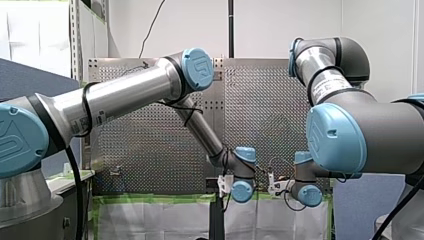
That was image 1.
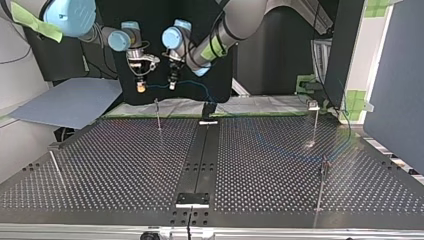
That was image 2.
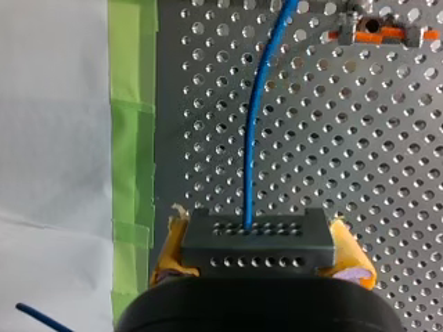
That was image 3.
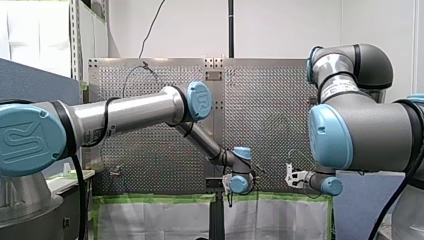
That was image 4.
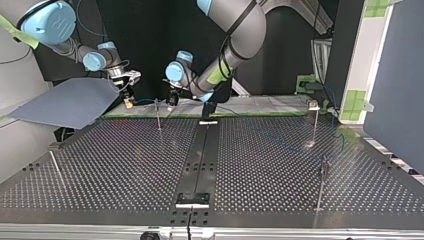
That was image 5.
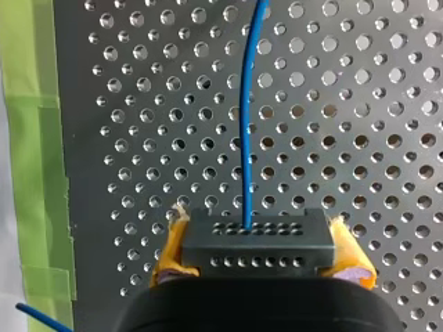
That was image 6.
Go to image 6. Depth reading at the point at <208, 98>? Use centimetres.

~27.3 centimeters

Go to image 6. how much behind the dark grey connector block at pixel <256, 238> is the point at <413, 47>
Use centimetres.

~13.0 centimeters

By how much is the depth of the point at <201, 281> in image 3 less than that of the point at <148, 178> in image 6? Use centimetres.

21.0 centimeters

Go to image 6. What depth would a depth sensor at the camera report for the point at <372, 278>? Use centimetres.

~11.1 centimeters

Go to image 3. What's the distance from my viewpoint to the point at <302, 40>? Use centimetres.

~31.8 centimeters

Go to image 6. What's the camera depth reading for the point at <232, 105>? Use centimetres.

~27.1 centimeters

